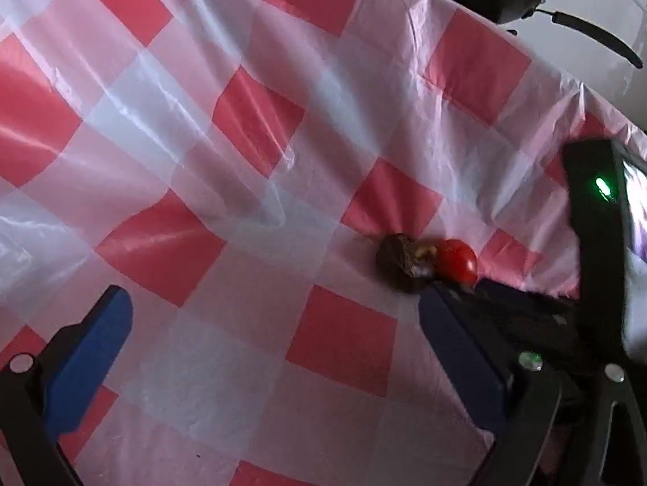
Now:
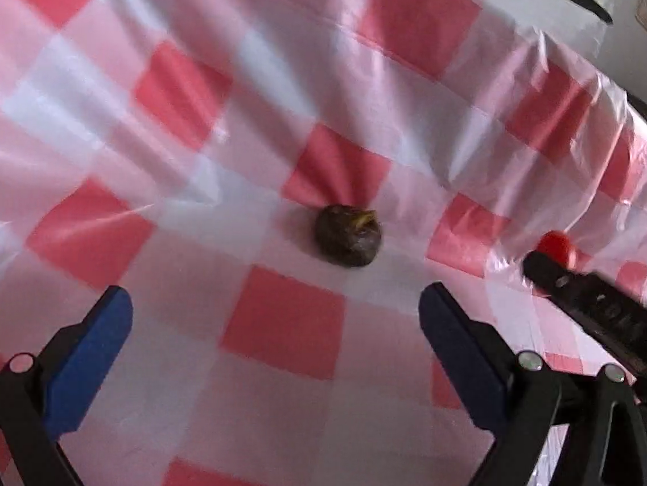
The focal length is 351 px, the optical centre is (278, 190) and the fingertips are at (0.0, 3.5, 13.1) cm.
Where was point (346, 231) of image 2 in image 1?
[407, 259]
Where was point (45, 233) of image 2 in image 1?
[118, 242]
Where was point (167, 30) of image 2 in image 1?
[242, 57]
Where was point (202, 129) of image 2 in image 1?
[272, 155]
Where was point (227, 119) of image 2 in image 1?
[295, 148]
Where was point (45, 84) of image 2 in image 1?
[131, 97]
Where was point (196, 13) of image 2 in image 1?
[274, 44]
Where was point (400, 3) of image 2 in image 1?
[462, 52]
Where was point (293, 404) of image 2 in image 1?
[350, 415]
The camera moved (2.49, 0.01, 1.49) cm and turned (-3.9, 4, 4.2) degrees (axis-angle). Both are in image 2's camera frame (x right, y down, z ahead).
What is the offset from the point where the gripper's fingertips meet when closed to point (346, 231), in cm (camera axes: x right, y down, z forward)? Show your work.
Match in image 1: (407, 259)
Lens distortion: too large to triangulate
Estimated depth ≈ 20.6 cm
Right of the camera = (x - centre x) * depth / focal length = (346 - 278) * 20.6 / 351 = 4.0 cm
Down from the camera = (y - centre y) * depth / focal length = (231 - 190) * 20.6 / 351 = 2.4 cm
Offset = (right, down, depth) - fingertips = (4.0, 2.4, 20.6) - (0.0, 3.5, 13.1) = (4.0, -1.1, 7.5) cm
Between the fingers? no
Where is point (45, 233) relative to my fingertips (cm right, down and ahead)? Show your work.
Match in image 1: (118, 242)
Lens distortion: too large to triangulate
Estimated depth ≈ 15.1 cm
Right of the camera ≈ -12.0 cm
Down from the camera ≈ 2.2 cm
Offset = (right, down, depth) - fingertips = (-12.0, 2.2, 15.1) - (0.0, 3.5, 13.1) = (-12.0, -1.3, 2.0) cm
Between the fingers? no
